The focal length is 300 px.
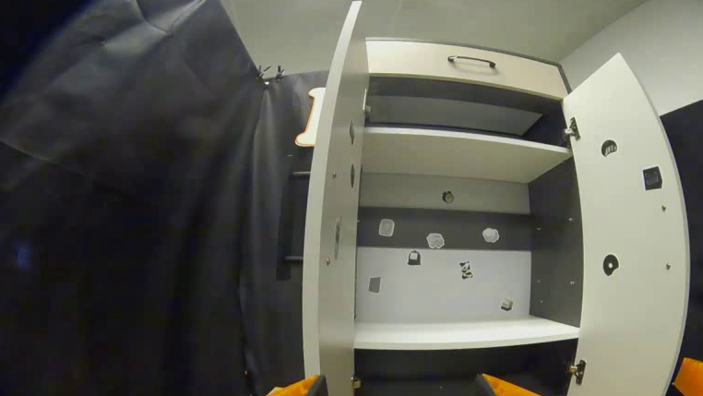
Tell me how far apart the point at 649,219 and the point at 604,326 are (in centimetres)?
10.0

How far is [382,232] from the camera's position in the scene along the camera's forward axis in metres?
0.324

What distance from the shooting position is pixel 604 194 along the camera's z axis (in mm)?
166

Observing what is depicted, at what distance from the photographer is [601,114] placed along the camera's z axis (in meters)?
0.167

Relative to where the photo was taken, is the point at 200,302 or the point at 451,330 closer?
the point at 451,330

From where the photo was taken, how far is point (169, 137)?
27.6cm

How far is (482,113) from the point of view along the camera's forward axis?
11.61 inches

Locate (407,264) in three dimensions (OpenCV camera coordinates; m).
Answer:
(0.061, 0.083, 0.313)

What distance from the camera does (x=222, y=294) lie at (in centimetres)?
34.3

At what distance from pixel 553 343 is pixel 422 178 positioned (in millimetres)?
250

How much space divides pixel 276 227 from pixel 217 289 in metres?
0.127

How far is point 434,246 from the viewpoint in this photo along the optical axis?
12.33 inches

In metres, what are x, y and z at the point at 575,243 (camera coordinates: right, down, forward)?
(0.199, 0.038, 0.206)

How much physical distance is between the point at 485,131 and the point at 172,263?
0.402 metres

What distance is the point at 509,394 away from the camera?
0.270 ft

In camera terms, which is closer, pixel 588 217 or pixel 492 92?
pixel 588 217

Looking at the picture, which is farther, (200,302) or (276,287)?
(276,287)

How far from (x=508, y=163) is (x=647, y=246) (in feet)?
0.571

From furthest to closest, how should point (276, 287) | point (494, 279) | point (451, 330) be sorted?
point (276, 287)
point (494, 279)
point (451, 330)

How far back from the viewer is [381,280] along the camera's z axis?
313mm

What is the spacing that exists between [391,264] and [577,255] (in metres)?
0.195

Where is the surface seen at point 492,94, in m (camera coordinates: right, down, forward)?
(0.132, -0.124, 0.255)

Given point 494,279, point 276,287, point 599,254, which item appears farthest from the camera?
point 276,287
